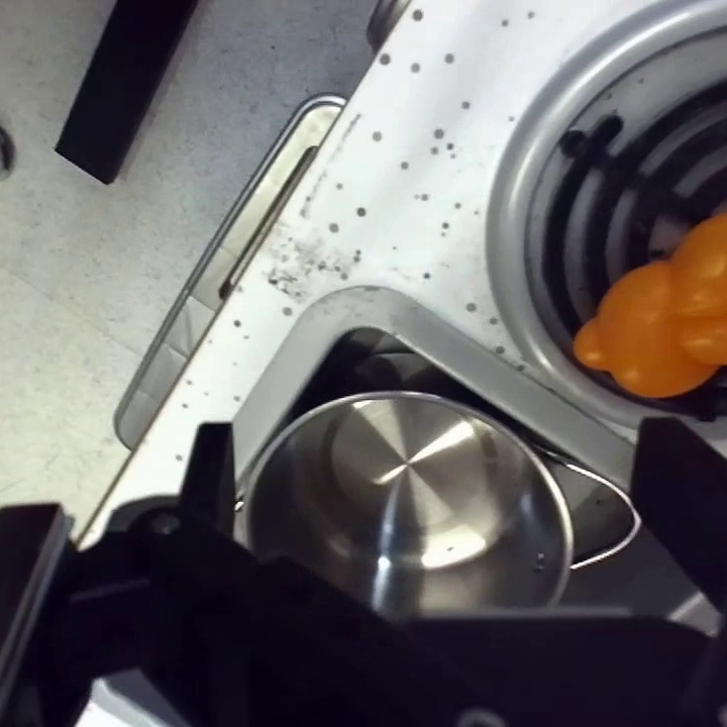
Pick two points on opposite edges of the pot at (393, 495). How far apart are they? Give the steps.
Actual size ≈ 12.0 cm
Edges: (274, 438), (566, 579)
Size in pixels = √((566 - 274)² + (579 - 438)²) = 324 px
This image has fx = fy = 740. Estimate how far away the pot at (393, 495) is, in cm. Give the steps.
Depth = focal length × actual size / size in pixels = 740 × 12.0 / 324 = 27.4 cm
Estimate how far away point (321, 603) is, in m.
0.088
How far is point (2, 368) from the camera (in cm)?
99.3
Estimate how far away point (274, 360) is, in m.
0.266
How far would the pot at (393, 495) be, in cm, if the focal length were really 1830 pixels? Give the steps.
Depth = focal length × actual size / size in pixels = 1830 × 12.0 / 324 = 67.8 cm
